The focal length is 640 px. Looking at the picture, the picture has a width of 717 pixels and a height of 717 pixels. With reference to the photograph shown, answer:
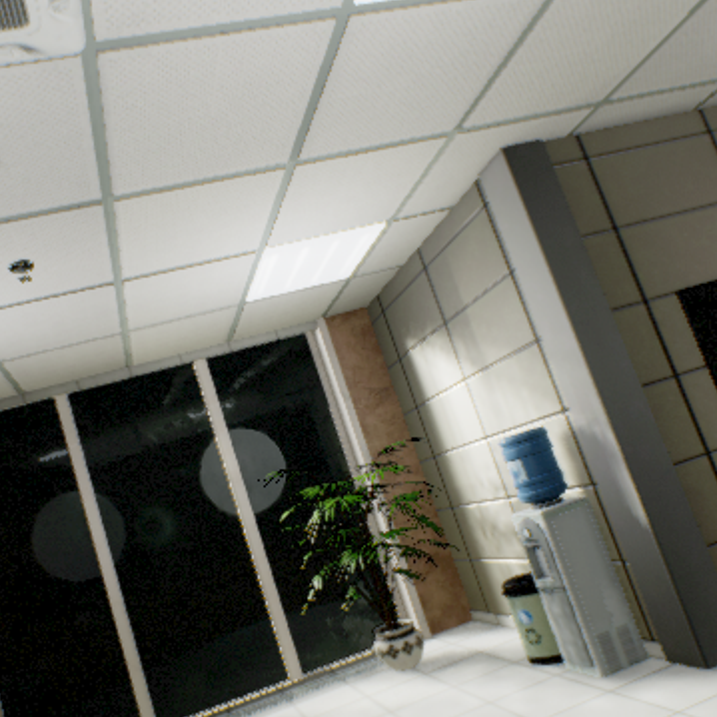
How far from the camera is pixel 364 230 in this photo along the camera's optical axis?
4.83 meters

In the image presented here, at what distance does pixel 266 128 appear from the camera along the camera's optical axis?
316 centimetres

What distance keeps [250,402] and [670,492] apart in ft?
12.3

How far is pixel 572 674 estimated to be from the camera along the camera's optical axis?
4177mm

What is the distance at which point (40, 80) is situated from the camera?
2307 mm

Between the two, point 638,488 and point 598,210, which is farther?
point 598,210

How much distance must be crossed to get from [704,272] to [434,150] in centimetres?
196

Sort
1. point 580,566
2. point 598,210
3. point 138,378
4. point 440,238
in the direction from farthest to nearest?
point 138,378
point 440,238
point 598,210
point 580,566

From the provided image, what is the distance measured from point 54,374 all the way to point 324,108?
11.6ft

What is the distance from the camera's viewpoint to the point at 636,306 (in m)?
4.36

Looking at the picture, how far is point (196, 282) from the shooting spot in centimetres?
458

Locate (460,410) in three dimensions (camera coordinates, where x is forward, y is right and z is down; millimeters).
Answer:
(5581, 821, 462)

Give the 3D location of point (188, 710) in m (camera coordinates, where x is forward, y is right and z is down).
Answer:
(5.31, -1.53, 3.18)

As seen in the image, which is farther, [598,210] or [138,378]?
[138,378]

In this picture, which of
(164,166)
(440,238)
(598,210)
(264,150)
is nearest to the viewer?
(164,166)

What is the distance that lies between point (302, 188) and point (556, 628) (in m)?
3.18

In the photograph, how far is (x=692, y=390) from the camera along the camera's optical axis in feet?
14.1

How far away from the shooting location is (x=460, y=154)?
4.24 m

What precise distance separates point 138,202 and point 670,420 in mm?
3353

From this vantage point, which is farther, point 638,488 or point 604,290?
point 604,290

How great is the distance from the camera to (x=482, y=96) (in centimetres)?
371

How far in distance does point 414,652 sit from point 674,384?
279 cm

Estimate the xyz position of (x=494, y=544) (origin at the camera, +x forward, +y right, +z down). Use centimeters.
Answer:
(557, 113, 161)
